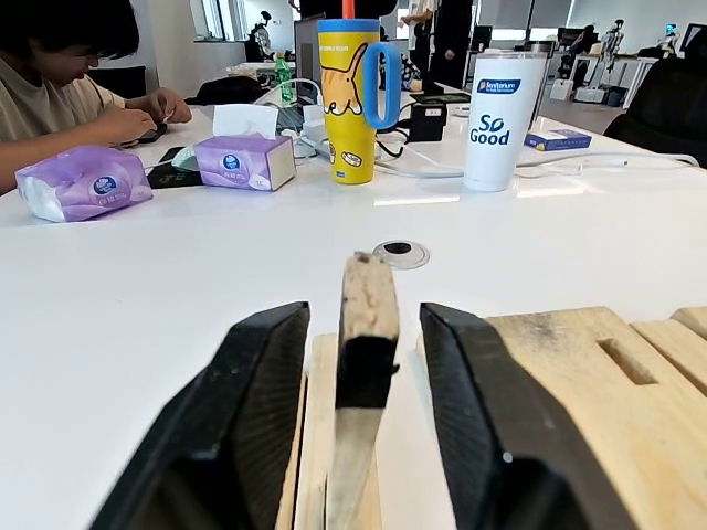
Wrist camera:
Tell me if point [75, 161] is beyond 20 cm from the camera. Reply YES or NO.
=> YES
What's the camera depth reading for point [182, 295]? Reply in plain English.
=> I'd say 29.2 cm.
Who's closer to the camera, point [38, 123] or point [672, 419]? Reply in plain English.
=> Going with point [672, 419].
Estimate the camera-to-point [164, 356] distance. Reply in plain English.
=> I'd say 23.4 cm.
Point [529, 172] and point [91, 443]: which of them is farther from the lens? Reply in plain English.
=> Point [529, 172] is further.
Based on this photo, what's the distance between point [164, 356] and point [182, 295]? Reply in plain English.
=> Roughly 7.3 cm.
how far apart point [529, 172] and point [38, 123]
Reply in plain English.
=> Approximately 100.4 cm.
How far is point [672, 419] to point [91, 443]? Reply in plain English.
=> Around 30.2 cm.
